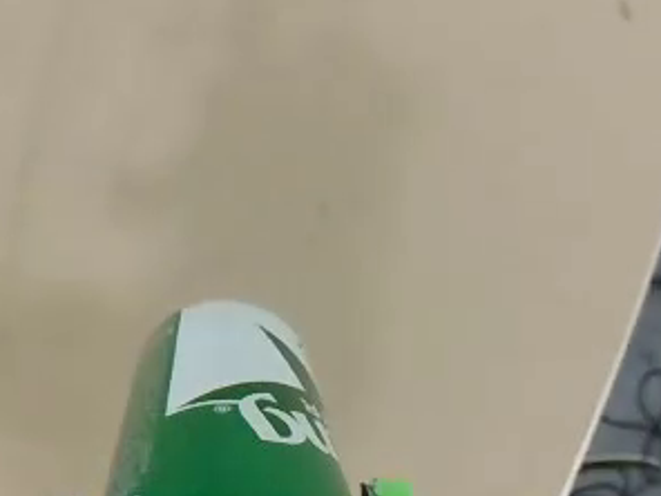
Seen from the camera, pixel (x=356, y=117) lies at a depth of 465 mm.
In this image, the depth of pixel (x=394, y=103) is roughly 467 mm.
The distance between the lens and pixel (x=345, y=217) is 476 mm.
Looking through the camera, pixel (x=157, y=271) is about 464 mm away.
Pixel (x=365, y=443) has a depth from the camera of 507 mm.
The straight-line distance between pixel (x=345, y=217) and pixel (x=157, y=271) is 114 mm.
